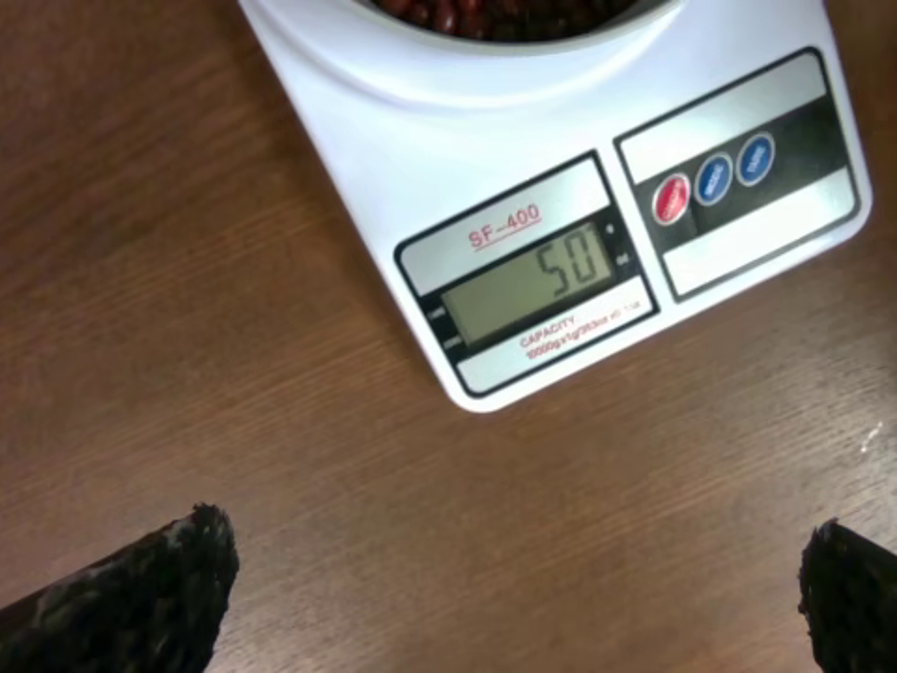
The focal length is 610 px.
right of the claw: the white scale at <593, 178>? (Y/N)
Y

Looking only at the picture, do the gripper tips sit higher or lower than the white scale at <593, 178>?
In the picture, the gripper tips appear lower than the white scale at <593, 178>.

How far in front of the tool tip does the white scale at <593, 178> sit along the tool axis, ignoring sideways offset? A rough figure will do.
11 cm in the pointing direction.

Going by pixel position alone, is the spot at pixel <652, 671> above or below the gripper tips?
The spot at pixel <652, 671> appears below the gripper tips in the photo.

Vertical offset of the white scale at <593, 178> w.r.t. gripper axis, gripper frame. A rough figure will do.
Go 4 cm up.

